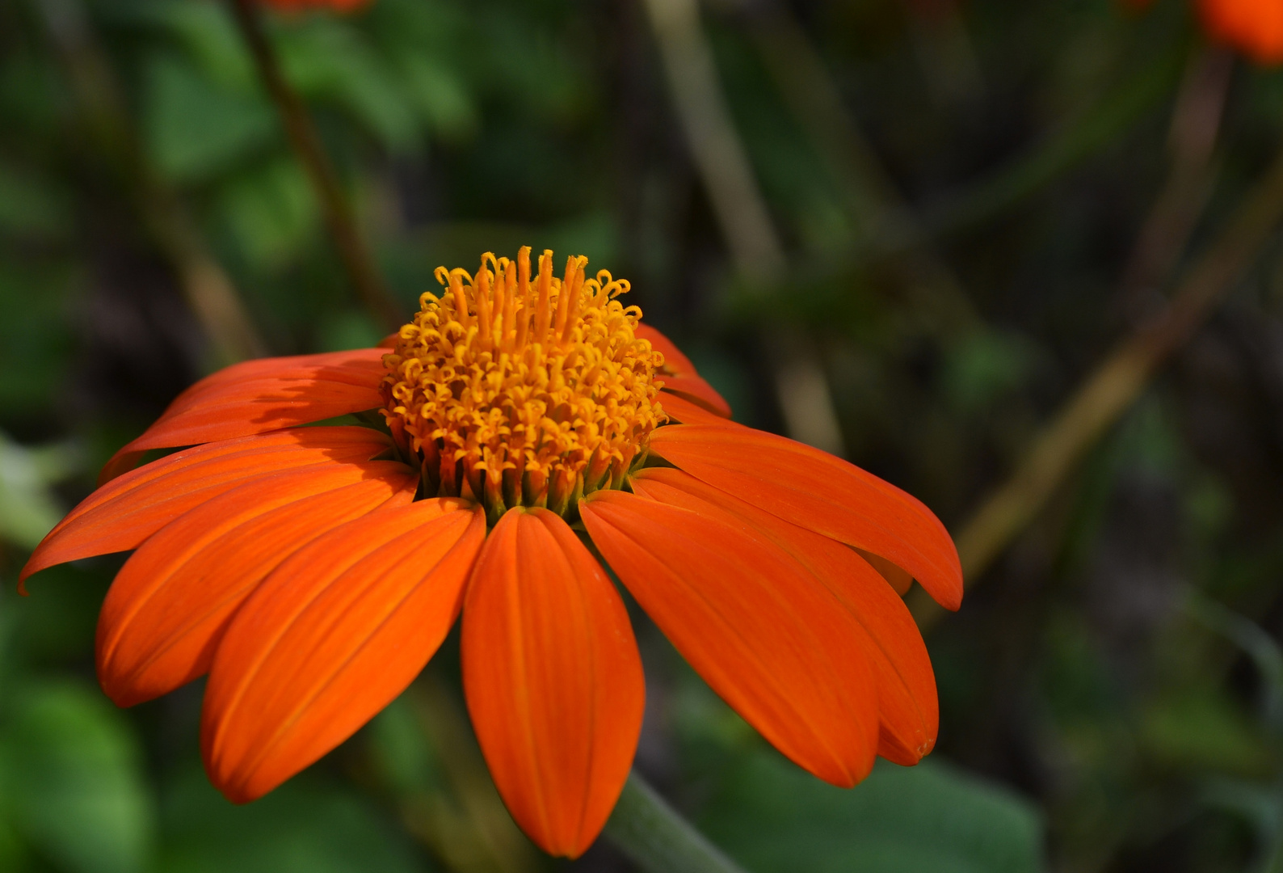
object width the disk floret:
22 mm
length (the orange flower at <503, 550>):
63 mm
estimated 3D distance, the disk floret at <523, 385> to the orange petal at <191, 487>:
26 mm
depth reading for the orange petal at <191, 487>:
103 mm
